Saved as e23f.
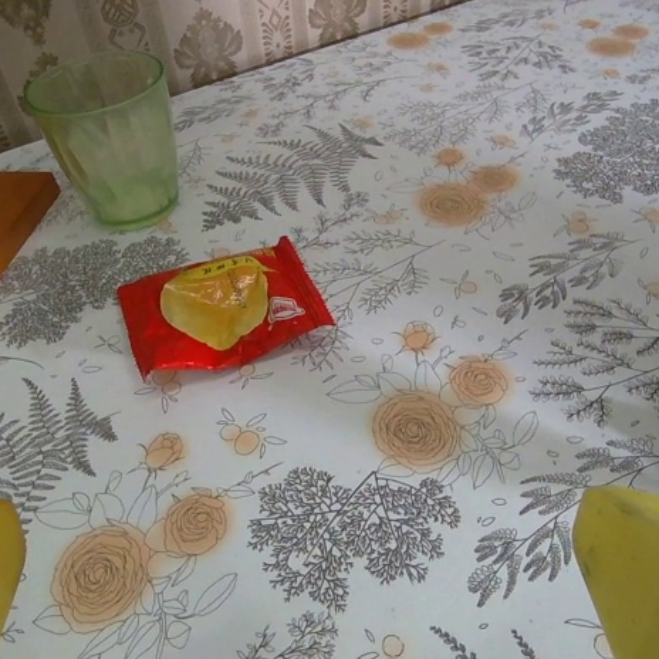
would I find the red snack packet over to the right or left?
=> left
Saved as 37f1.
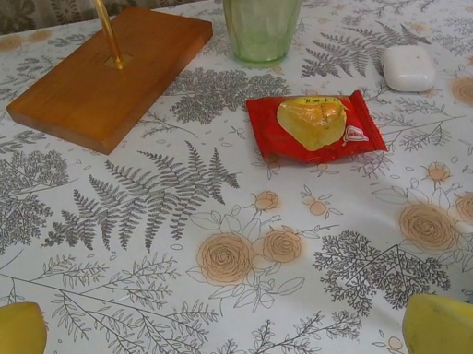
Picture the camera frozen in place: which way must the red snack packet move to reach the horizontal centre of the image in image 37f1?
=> left
